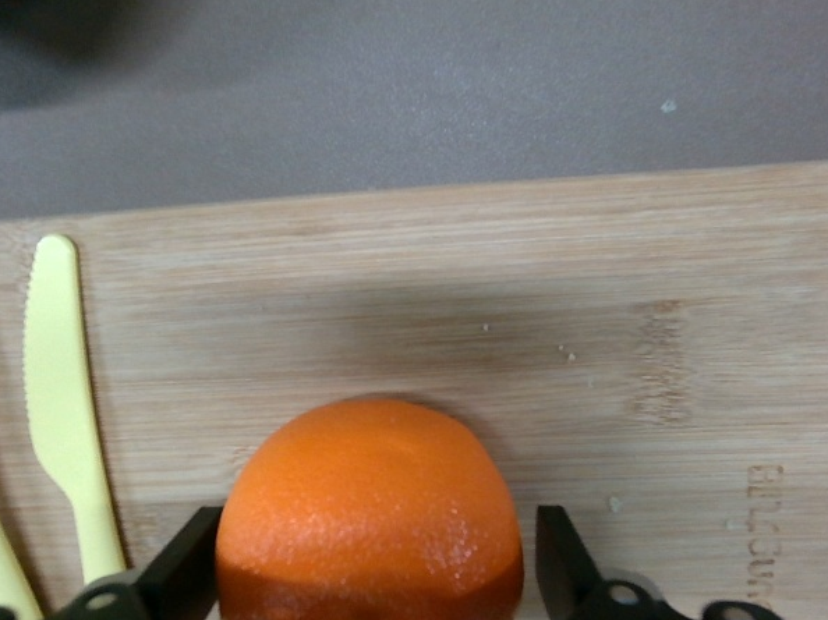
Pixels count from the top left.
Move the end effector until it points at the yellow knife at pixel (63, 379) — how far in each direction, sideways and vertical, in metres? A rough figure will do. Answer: left 0.10 / up 0.04
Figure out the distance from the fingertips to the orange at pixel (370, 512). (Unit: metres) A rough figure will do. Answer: 0.05
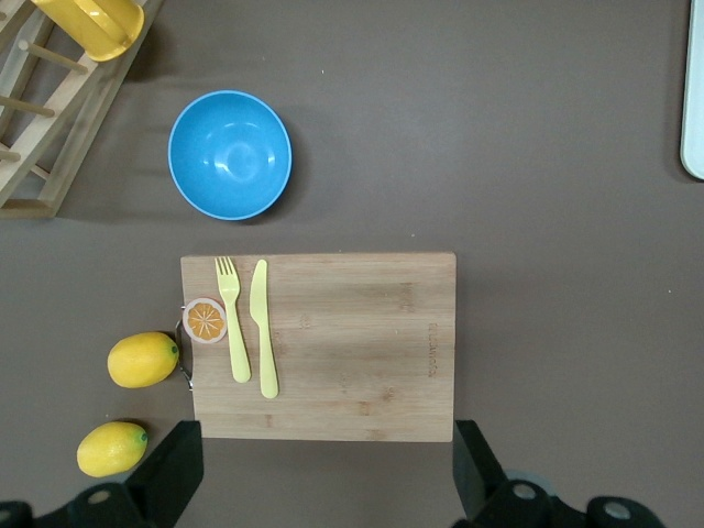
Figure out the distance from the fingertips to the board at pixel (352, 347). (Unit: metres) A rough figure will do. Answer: 0.36
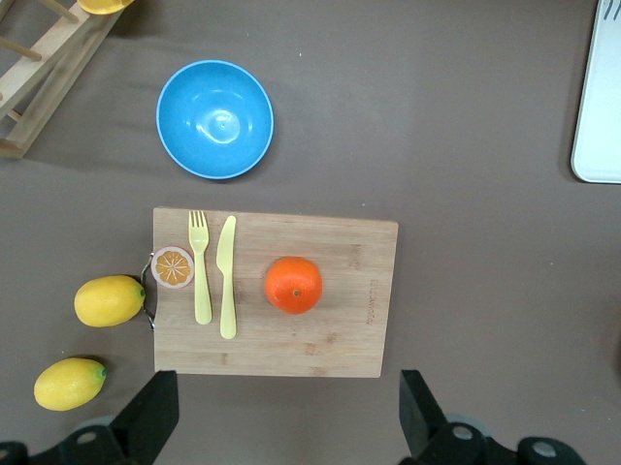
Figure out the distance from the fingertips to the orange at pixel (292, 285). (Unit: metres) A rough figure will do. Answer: 0.31
